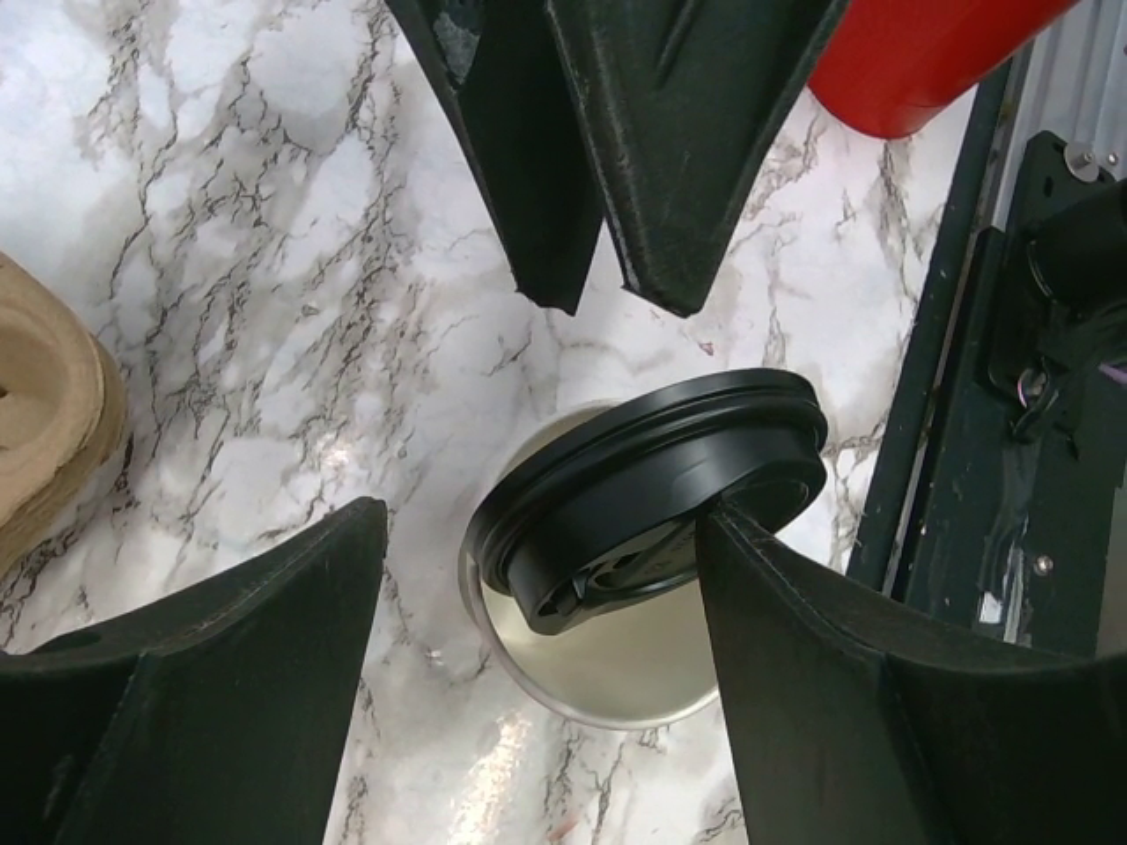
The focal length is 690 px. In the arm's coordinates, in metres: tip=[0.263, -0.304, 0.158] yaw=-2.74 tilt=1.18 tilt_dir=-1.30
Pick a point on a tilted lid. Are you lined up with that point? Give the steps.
Tilted lid: at (643, 493)
Spot straight below the gripper: (538, 517)
Gap right in the picture ≈ 0.015 m
Gap up in the picture ≈ 0.001 m
Picture right, in the arm's axes = (cos(yaw), sin(yaw)) = (cos(-2.74), sin(-2.74)) = (-0.920, -0.391)
Picture up, in the arm's axes = (-sin(yaw), cos(yaw)) = (0.391, -0.920)
Move = gap right * picture right + gap up * picture up = 0.015 * (-0.920, -0.391) + 0.001 * (0.391, -0.920) = (-0.013, -0.007) m
New position = tip + move = (0.263, -0.304) + (-0.013, -0.007) = (0.250, -0.311) m
Distance to move = sqrt((-0.013)^2 + (-0.007)^2) = 0.015 m
Lined up (within 0.02 m)? 0.015 < 0.02, so yes
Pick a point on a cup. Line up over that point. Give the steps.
Cup: at (599, 683)
Spot straight below the gripper: (538, 517)
Gap right in the picture ≈ 0.028 m
Gap up in the picture ≈ -0.037 m
Picture right, in the arm's axes = (cos(yaw), sin(yaw)) = (cos(-2.74), sin(-2.74)) = (-0.920, -0.391)
Picture up, in the arm's axes = (-sin(yaw), cos(yaw)) = (0.391, -0.920)
Move = gap right * picture right + gap up * picture up = 0.028 * (-0.920, -0.391) + (-0.037) * (0.391, -0.920) = (-0.040, 0.023) m
New position = tip + move = (0.263, -0.304) + (-0.040, 0.023) = (0.223, -0.281) m
Distance to move = sqrt((-0.040)^2 + 0.023^2) = 0.046 m
Lined up before moving (within 0.02 m)? 0.046 >= 0.02, so no
